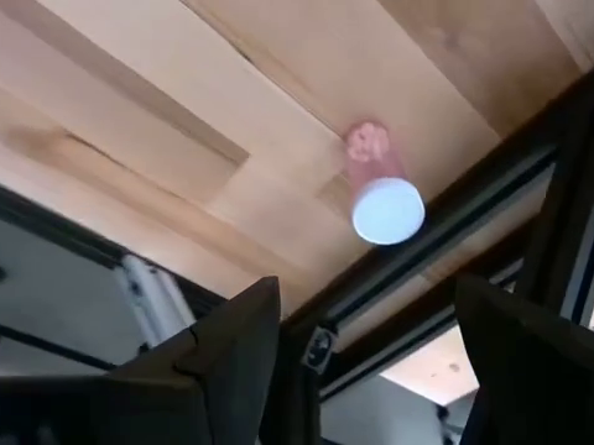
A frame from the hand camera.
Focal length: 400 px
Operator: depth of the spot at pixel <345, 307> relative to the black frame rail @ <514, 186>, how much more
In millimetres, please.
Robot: 56
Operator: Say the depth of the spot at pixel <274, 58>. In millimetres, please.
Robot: 171
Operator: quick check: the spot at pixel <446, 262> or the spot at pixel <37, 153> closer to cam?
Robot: spot at pixel <37, 153>
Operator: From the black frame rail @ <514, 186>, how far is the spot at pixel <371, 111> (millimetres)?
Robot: 79
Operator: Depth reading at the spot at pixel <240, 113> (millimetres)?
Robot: 187
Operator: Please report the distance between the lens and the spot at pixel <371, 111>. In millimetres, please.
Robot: 184
